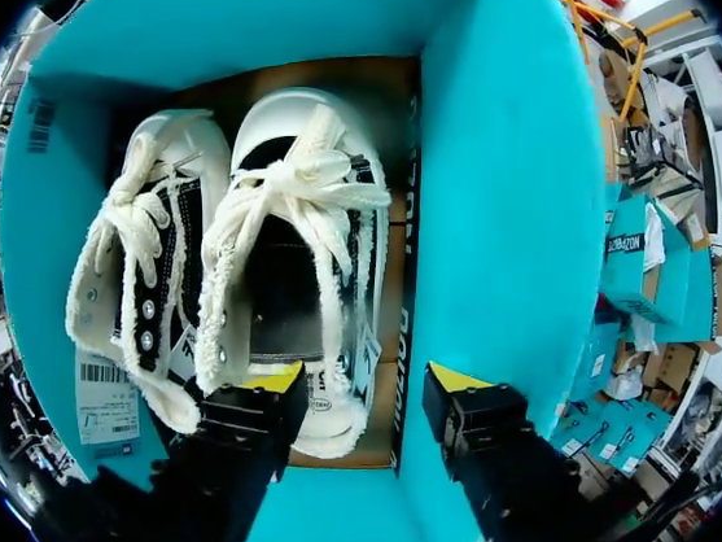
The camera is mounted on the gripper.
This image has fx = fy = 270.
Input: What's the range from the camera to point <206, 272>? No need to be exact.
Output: 12 cm
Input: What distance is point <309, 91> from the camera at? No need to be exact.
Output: 13 cm
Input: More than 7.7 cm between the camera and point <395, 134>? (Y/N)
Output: Y
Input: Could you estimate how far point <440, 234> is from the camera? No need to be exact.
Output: 14 cm
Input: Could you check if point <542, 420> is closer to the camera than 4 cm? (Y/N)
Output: N
